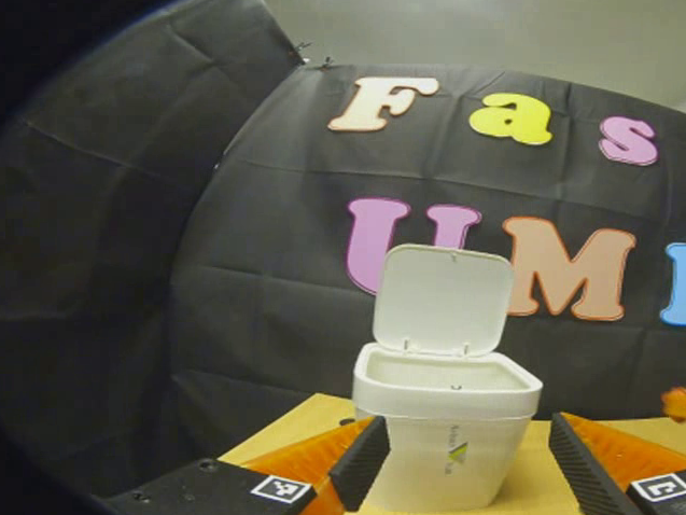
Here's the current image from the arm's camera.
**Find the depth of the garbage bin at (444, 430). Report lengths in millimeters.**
300 mm.

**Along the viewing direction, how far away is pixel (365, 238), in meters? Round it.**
0.83 m.

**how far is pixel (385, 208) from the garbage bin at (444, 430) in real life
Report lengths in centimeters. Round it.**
63 cm.

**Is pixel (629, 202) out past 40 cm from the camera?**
Yes.

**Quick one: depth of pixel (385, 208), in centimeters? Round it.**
83 cm.

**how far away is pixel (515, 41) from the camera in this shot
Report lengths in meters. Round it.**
1.36 m.

